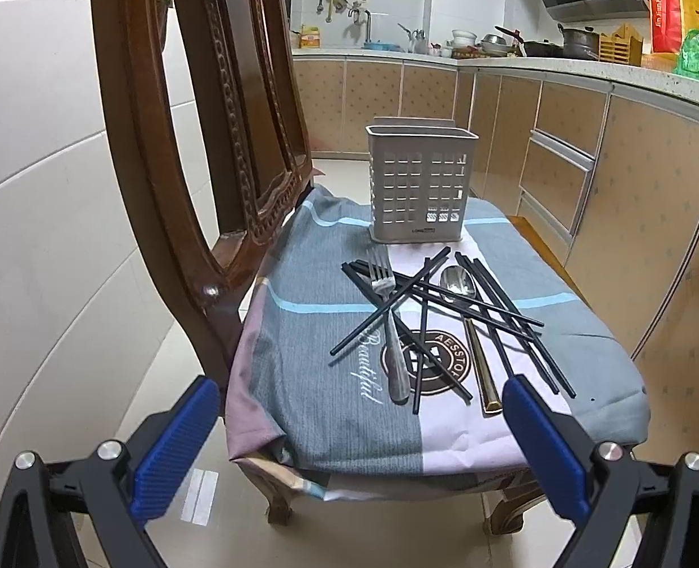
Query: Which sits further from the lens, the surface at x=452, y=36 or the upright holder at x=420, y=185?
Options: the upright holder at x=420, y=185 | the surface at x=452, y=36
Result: the surface at x=452, y=36
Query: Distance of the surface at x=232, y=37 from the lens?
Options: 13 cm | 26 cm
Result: 26 cm
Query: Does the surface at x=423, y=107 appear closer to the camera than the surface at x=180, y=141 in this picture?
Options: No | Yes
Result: No
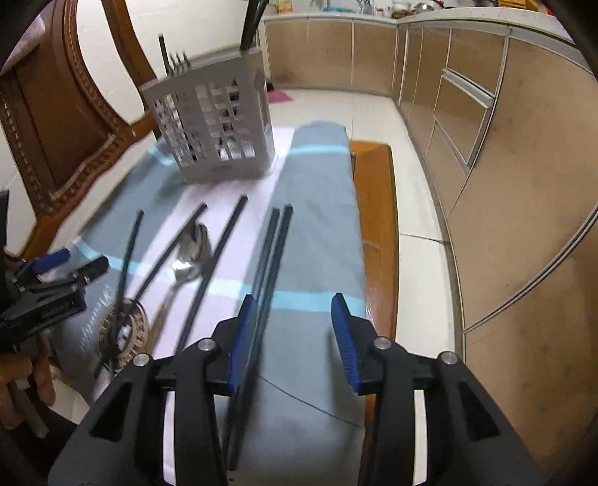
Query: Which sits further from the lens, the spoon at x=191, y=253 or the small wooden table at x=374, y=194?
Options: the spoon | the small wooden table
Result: the small wooden table
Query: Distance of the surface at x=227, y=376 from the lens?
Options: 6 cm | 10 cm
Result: 6 cm
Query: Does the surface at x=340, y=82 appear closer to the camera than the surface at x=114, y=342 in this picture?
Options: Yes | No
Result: No
